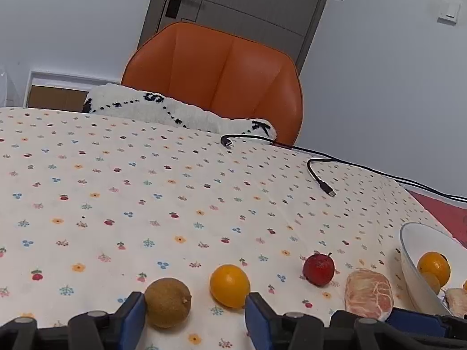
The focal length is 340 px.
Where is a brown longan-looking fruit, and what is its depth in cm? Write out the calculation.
Position in the image: (168, 303)
Endpoints: (165, 277), (171, 330)
Size in pixels = sqrt((171 - 165)**2 + (330 - 277)**2) = 53 px
Actual size ~ 2.8 cm
Distance = focal length * actual size / size in pixels = 340 * 2.8 / 53 = 18.0 cm
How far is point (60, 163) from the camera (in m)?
0.29
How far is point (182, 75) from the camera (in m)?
0.85
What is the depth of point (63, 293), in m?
0.17
